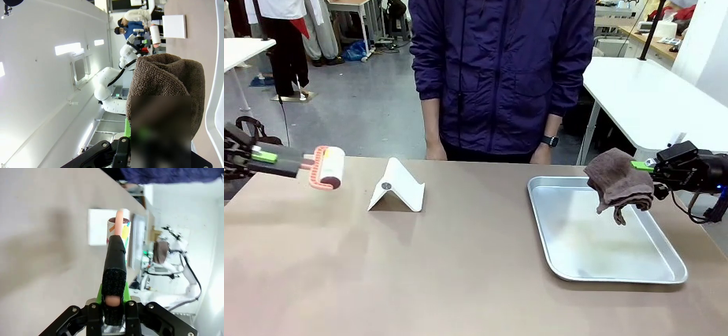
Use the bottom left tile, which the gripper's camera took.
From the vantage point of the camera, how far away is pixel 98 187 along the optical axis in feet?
1.138

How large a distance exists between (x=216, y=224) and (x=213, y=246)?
643mm

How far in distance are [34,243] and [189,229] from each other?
385.7cm

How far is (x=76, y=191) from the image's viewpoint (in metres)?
0.266

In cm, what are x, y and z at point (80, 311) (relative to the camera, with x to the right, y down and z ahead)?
(-2.9, 4.5, 10.0)

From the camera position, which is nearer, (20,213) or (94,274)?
(20,213)

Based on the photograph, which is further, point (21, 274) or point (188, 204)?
point (188, 204)

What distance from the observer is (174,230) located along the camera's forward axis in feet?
11.048

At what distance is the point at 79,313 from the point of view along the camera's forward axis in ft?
0.319

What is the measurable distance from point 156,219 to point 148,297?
3.087m

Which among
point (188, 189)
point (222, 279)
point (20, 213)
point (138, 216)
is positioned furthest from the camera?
point (188, 189)

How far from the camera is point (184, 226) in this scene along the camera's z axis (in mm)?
3208

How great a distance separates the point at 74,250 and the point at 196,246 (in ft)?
12.568

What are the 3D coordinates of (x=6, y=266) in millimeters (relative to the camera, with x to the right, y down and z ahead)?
(-168, 12, 145)

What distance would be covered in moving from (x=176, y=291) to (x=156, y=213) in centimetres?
251.9

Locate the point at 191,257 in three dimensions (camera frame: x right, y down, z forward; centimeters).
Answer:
(232.0, -3.2, 330.0)

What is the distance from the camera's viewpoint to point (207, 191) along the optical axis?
248.6 centimetres

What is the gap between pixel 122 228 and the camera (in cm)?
20.7

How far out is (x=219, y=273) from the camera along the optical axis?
2434 mm

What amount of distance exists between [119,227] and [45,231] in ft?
0.463

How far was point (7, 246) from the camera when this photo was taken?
0.473 feet

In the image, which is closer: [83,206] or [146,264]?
[83,206]

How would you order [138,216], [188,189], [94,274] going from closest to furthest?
[94,274], [138,216], [188,189]
